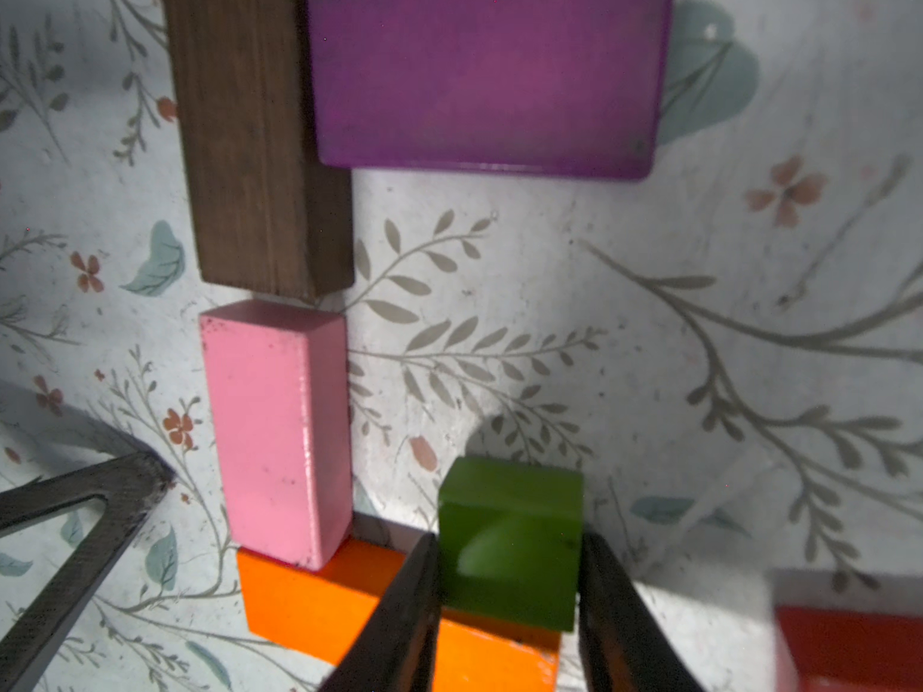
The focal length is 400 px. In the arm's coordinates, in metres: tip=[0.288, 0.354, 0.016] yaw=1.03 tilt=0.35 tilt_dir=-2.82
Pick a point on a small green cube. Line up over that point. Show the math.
Small green cube: pixel (511, 502)
Where the gripper would land: (517, 556)
Offset right in the picture: about 0.000 m
Offset up in the picture: about 0.019 m
Picture right, in the arm's axes = (cos(yaw), sin(yaw)) = (cos(1.03), sin(1.03)) = (0.515, 0.857)
Picture up, in the arm's axes = (-sin(yaw), cos(yaw)) = (-0.857, 0.515)
Move = offset right * picture right + offset up * picture up = 0.000 * (0.515, 0.857) + 0.019 * (-0.857, 0.515) = (-0.016, 0.010) m
Goal = tip + move = (0.288, 0.354) + (-0.016, 0.010) = (0.272, 0.364) m
Distance to move = sqrt((-0.016)^2 + 0.010^2) = 0.019 m
Lined up already (within 0.02 m)? 0.019 < 0.02, so yes
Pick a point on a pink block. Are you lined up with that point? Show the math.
Pink block: pixel (270, 428)
Where the gripper would land: (517, 556)
Offset right in the picture: about -0.057 m
Offset up in the picture: about 0.027 m
Picture right, in the arm's axes = (cos(yaw), sin(yaw)) = (cos(1.03), sin(1.03)) = (0.515, 0.857)
Picture up, in the arm's axes = (-sin(yaw), cos(yaw)) = (-0.857, 0.515)
Move = offset right * picture right + offset up * picture up = -0.057 * (0.515, 0.857) + 0.027 * (-0.857, 0.515) = (-0.052, -0.035) m
Goal = tip + move = (0.288, 0.354) + (-0.052, -0.035) = (0.236, 0.319) m
Distance to move = sqrt((-0.052)^2 + (-0.035)^2) = 0.063 m
Lined up (within 0.02 m)? 0.063 >= 0.02, so no
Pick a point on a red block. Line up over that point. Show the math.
Red block: pixel (859, 652)
Where the gripper would land: (517, 556)
Offset right in the picture: about 0.068 m
Offset up in the picture: about -0.003 m
Picture right, in the arm's axes = (cos(yaw), sin(yaw)) = (cos(1.03), sin(1.03)) = (0.515, 0.857)
Picture up, in the arm's axes = (-sin(yaw), cos(yaw)) = (-0.857, 0.515)
Move = offset right * picture right + offset up * picture up = 0.068 * (0.515, 0.857) + (-0.003) * (-0.857, 0.515) = (0.038, 0.057) m
Goal = tip + move = (0.288, 0.354) + (0.038, 0.057) = (0.326, 0.411) m
Distance to move = sqrt(0.038^2 + 0.057^2) = 0.069 m
Lined up already (within 0.02 m)? 0.069 >= 0.02, so no
